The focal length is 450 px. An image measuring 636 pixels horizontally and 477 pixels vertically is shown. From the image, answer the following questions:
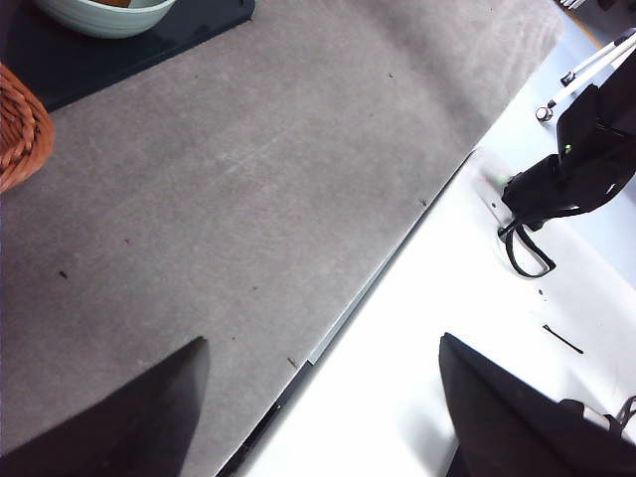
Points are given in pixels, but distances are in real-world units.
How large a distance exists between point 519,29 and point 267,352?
67.8 centimetres

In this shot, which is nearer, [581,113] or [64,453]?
[64,453]

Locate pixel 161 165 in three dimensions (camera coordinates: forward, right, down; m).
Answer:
(0.336, -0.122, -0.055)

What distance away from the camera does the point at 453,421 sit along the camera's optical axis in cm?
11.0

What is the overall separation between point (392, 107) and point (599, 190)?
8.59 inches

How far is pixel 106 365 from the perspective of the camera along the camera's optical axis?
0.268m

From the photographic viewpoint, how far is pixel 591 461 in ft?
0.219

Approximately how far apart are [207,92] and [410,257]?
0.231 meters

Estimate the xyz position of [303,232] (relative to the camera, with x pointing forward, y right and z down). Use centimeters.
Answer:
(37.4, -1.8, -0.6)

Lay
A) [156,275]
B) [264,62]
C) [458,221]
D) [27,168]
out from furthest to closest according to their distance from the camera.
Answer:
[458,221] > [264,62] > [156,275] > [27,168]

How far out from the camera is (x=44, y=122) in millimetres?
247

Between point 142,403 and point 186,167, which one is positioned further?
point 186,167

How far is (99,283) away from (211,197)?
0.332 feet

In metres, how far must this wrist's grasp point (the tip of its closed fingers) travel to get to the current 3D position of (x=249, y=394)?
0.199

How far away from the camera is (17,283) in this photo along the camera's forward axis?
263mm

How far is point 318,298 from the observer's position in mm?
354

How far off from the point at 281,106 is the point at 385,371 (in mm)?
251

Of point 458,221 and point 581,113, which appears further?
point 458,221

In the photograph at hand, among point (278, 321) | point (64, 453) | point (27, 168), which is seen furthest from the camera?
point (278, 321)

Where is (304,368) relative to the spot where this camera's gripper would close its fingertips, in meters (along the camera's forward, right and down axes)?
(0.207, -0.016, 0.065)

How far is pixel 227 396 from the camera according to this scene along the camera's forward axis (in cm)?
29.3

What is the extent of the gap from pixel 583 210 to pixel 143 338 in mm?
408

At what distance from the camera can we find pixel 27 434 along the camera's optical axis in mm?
238

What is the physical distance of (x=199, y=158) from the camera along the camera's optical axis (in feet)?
1.162

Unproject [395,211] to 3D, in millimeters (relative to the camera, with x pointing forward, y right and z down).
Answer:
(433, 67, -27)

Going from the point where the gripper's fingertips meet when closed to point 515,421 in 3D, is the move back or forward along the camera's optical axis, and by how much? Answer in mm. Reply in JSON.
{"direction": "back", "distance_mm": 43}

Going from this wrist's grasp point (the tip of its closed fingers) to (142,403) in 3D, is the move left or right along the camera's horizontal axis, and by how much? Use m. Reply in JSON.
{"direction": "left", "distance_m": 0.036}
